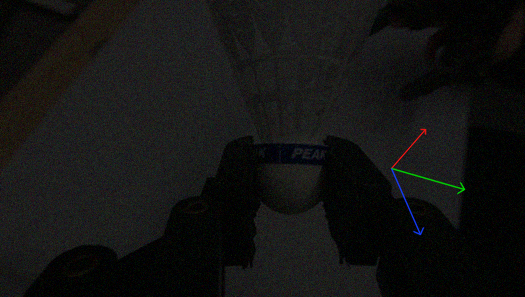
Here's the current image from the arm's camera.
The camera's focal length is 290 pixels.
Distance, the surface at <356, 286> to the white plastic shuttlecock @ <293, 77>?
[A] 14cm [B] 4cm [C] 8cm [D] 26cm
[D]
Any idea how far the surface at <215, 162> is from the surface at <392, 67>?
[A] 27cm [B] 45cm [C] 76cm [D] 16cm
[A]
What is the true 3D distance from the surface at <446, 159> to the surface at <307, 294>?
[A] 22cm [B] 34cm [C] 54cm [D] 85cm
[A]
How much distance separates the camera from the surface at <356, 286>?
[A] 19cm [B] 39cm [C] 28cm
[C]
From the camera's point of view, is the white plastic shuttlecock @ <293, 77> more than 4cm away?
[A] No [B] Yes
[B]
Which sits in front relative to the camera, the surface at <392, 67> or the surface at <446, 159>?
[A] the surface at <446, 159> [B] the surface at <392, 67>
[A]
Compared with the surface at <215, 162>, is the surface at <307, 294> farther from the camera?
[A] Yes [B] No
[B]
